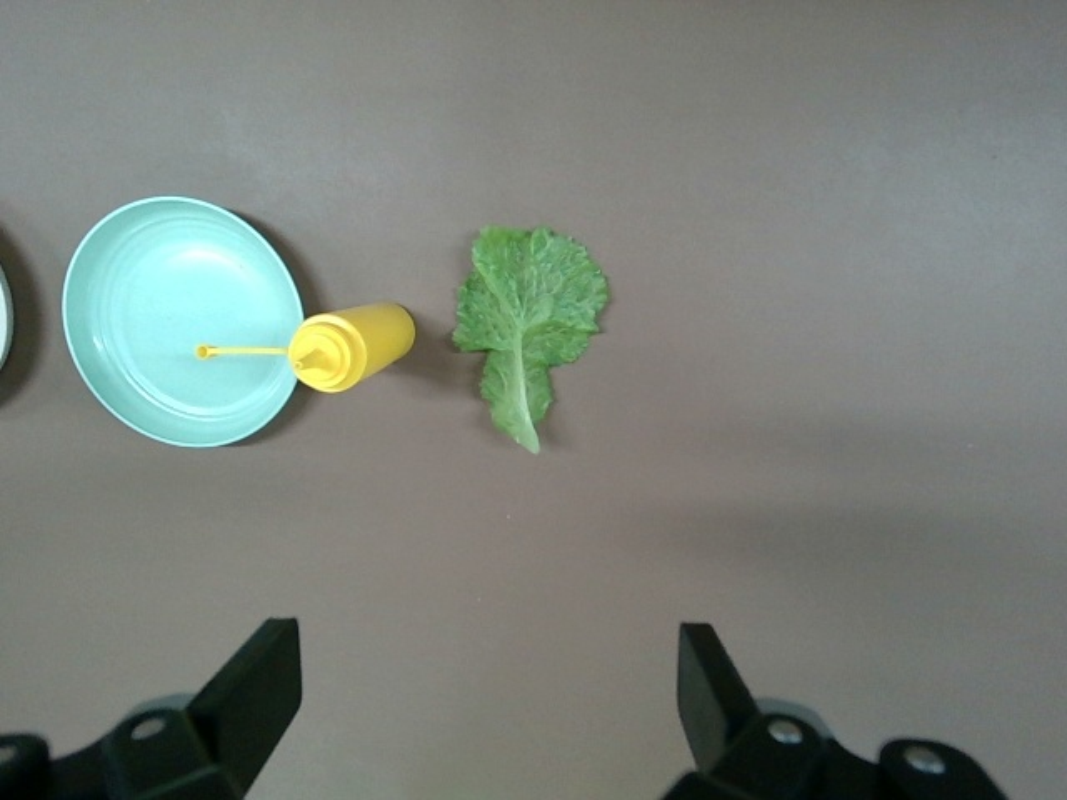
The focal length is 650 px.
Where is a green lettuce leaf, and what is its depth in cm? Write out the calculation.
Position in the image: (536, 290)
Opposite edges: (482, 395), (561, 235)
Size in pixels = √((561 - 482)² + (395 - 235)²) = 178 px
Real size ≈ 13.9 cm
Depth = focal length × real size / size in pixels = 650 × 13.9 / 178 = 50.8 cm
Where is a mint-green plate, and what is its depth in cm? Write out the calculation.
Position in the image: (172, 275)
Opposite edges: (183, 199), (183, 445)
Size in pixels = 445 - 199 = 246 px
Real size ≈ 19.7 cm
Depth = focal length × real size / size in pixels = 650 × 19.7 / 246 = 52.1 cm
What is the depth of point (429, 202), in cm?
50.3
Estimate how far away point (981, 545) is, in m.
0.533
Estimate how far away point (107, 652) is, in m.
0.605
